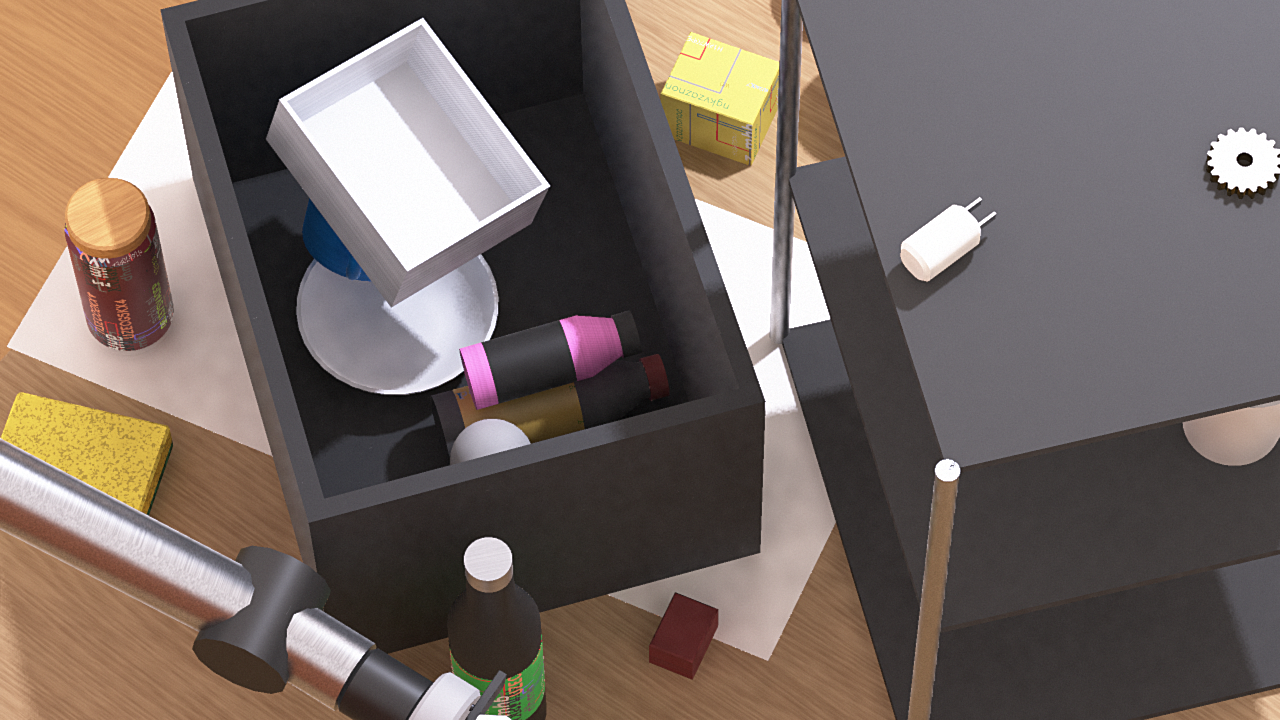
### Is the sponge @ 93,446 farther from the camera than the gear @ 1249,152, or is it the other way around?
The sponge

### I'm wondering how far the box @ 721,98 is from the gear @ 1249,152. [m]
0.58 m

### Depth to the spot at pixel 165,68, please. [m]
4.10 m

